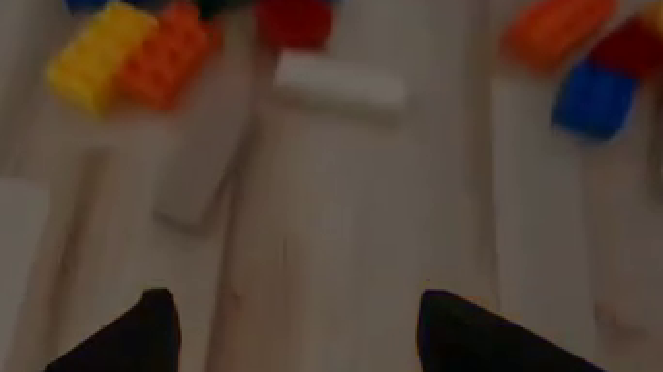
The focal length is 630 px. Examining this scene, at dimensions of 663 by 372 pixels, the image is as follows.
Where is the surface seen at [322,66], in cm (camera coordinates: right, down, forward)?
(-0.6, -6.6, 35.6)

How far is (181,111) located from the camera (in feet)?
1.141

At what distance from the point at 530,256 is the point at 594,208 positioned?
0.048 metres

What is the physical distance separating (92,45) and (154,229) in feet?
0.366

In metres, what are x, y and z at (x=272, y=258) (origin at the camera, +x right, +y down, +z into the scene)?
(-0.030, 0.037, 0.314)

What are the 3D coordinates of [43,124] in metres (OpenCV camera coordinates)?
(-0.160, -0.034, 0.332)

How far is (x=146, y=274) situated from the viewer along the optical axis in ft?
0.987

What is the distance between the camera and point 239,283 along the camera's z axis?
1.002 feet

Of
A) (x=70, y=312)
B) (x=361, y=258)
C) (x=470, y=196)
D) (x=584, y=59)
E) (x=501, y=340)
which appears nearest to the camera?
(x=501, y=340)

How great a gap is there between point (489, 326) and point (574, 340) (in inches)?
9.70

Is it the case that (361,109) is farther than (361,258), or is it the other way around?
(361,109)

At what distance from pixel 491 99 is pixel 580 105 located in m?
0.046

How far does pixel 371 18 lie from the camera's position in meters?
0.397

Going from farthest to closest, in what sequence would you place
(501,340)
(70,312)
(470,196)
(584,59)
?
(584,59), (470,196), (70,312), (501,340)

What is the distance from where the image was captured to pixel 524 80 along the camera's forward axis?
1.274 feet

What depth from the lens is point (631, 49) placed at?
38.0 cm

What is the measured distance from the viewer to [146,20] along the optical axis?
35.0cm

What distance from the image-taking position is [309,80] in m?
0.351

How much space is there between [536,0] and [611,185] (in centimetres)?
13.2

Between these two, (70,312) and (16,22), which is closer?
(70,312)

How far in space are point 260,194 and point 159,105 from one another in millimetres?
75

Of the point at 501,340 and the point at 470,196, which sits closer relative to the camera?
the point at 501,340

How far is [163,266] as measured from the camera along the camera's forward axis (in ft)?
0.998
